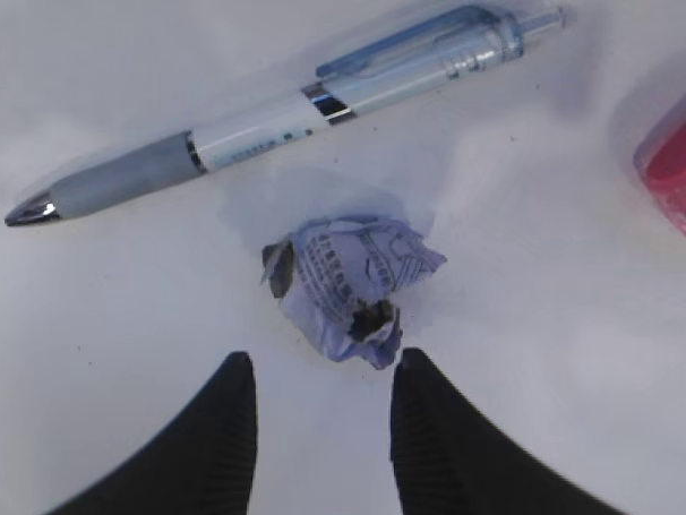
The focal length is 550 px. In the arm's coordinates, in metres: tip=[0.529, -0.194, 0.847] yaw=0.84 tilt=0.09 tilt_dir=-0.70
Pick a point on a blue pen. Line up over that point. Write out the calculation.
Blue pen: at (468, 40)
Where the gripper would land: (318, 299)
Error right in the image ≈ 0.036 m
Error up in the image ≈ 0.060 m
Image right, in the arm's axes = (cos(yaw), sin(yaw)) = (cos(0.84), sin(0.84)) = (0.667, 0.745)
Image up, in the arm's axes = (-sin(yaw), cos(yaw)) = (-0.745, 0.667)
Move = error right * image right + error up * image up = 0.036 * (0.667, 0.745) + 0.060 * (-0.745, 0.667) = (-0.021, 0.067) m
Goal = tip + move = (0.529, -0.194) + (-0.021, 0.067) = (0.508, -0.127) m
Distance to move = sqrt((-0.021)^2 + 0.067^2) = 0.070 m
Already lined up (within 0.02 m)? 0.070 >= 0.02, so no
